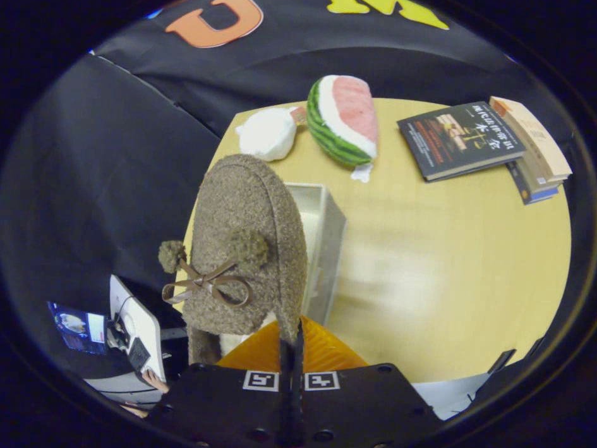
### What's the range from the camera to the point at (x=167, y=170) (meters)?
0.803

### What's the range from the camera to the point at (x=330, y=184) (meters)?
0.437

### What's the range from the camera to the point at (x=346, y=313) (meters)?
0.340

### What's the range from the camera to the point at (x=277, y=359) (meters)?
0.080

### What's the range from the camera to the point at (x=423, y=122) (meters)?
0.335

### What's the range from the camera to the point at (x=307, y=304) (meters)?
0.230

